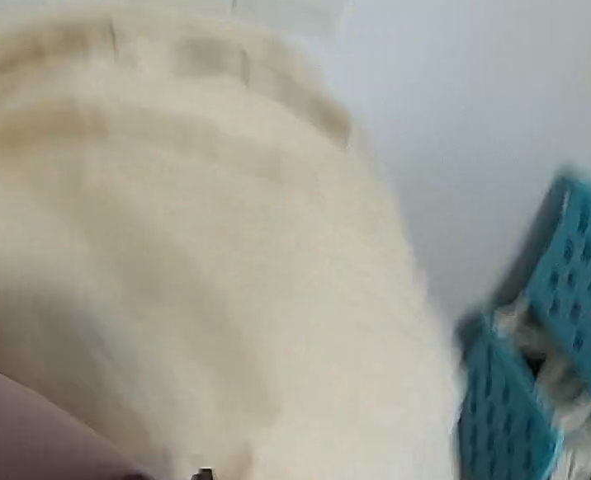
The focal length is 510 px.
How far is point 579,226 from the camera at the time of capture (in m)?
0.54

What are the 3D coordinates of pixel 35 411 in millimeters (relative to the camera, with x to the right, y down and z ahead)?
(-56, 36, 95)

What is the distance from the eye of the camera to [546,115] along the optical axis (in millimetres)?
560

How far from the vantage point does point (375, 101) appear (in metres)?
0.47

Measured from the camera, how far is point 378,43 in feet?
1.46

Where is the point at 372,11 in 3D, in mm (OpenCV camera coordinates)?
(79, -206, 425)

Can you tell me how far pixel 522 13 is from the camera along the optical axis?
0.48 m

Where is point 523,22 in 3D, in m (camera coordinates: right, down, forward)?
(0.259, -0.246, 0.483)

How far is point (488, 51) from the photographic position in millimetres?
487

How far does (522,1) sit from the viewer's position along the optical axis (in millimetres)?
469

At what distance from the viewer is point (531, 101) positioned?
54.1 cm

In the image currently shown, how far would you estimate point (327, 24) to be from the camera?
0.42 m

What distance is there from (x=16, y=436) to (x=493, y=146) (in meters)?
0.57
